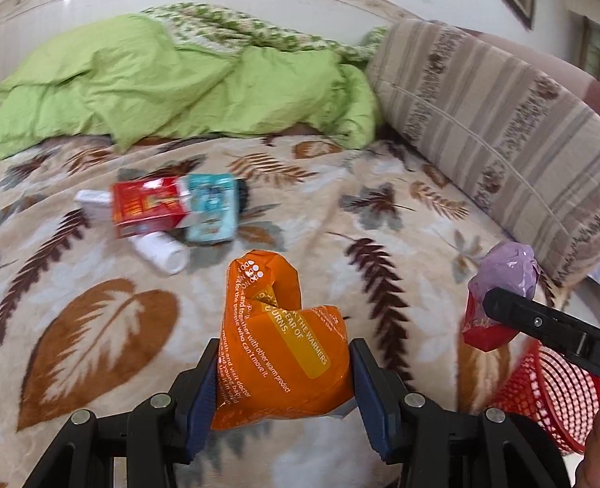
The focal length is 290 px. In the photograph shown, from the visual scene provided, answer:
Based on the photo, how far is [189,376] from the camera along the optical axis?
0.084 metres

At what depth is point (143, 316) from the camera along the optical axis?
203 millimetres

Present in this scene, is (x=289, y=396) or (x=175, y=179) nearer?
(x=289, y=396)

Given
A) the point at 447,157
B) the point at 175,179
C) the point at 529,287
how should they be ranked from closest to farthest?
the point at 529,287, the point at 175,179, the point at 447,157

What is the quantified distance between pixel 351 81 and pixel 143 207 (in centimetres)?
71.3

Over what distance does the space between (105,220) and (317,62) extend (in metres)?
0.669

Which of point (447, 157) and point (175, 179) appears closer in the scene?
point (175, 179)

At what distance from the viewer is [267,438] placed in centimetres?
15.1

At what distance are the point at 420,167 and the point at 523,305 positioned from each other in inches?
25.35

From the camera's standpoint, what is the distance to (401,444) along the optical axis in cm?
5.8

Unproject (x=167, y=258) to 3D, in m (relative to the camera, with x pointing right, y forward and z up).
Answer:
(-0.120, 0.238, -0.011)

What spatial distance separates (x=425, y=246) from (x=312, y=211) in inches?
6.57

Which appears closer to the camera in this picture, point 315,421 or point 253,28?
point 315,421

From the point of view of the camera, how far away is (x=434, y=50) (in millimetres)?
525

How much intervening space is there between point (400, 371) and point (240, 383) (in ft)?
0.570

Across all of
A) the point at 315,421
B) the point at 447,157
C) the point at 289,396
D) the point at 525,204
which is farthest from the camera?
the point at 447,157

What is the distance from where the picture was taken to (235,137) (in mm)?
616

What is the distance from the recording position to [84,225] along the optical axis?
0.903ft

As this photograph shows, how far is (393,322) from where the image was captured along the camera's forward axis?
0.249 meters

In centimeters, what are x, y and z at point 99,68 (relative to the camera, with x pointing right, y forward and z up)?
(-41.7, 40.6, 39.2)

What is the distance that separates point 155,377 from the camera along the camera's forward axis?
0.163 meters

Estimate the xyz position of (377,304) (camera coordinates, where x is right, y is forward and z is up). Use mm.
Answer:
(76, 264, -57)

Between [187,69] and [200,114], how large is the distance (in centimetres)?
11.7
